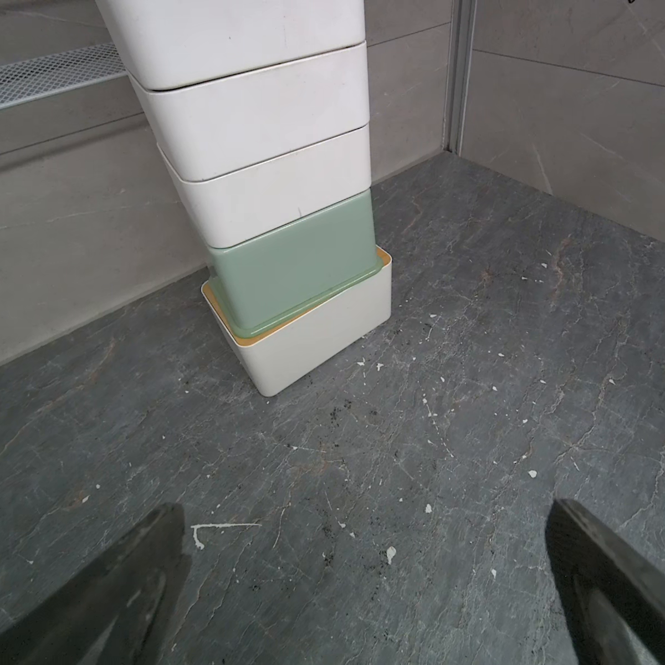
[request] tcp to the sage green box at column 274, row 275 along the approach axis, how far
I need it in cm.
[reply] 28.8 cm
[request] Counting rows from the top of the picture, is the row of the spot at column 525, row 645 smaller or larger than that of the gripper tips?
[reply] larger
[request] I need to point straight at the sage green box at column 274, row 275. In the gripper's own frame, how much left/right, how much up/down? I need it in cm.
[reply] left by 9.3 cm, down by 4.4 cm
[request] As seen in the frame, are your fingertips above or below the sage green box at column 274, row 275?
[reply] below
